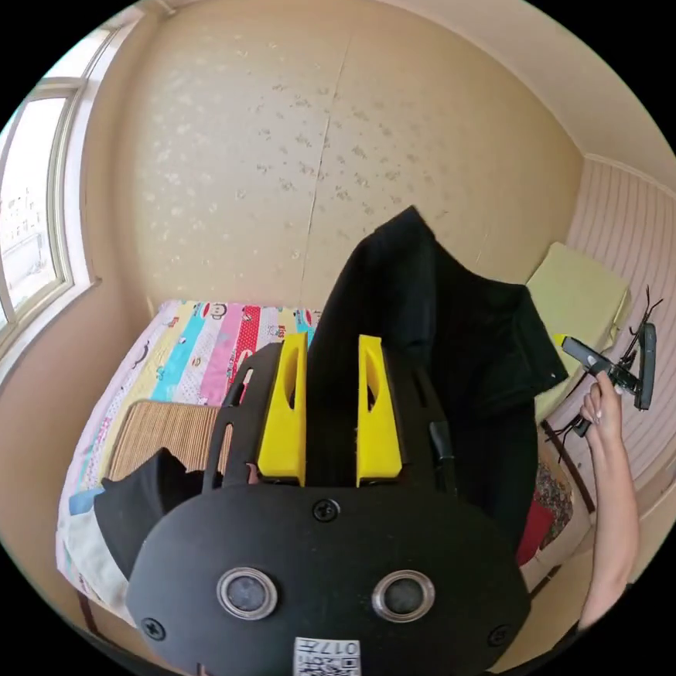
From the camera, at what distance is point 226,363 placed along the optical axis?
0.956m

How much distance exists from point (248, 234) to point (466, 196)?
1.462 metres

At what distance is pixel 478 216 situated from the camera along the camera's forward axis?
1.261 meters

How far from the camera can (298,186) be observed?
105.5 cm

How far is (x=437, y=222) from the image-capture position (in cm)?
127.1

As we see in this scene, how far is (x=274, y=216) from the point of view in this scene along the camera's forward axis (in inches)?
44.34

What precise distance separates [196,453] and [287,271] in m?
1.105

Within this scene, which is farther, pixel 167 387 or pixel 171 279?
pixel 171 279

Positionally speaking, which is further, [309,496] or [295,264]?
[295,264]

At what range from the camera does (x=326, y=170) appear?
1.022 metres

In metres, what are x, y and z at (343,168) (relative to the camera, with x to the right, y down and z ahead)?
(0.030, -0.965, 1.026)

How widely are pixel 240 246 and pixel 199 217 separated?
0.325 meters

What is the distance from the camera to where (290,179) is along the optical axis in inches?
40.20

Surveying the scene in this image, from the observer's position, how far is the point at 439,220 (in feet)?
4.145

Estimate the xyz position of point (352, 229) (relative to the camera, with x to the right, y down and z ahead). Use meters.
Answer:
(0.088, -0.664, 1.242)

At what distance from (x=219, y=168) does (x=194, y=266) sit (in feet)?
2.045

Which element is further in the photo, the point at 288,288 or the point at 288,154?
the point at 288,288
